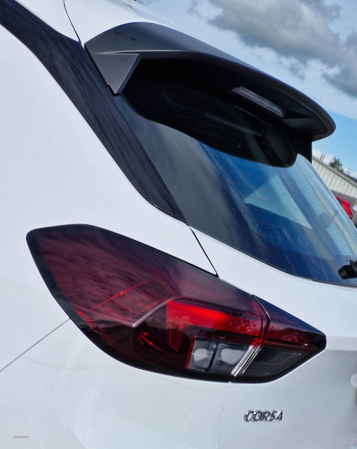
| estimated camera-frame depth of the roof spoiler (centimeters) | 143.7 |
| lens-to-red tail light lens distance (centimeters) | 112.7 |
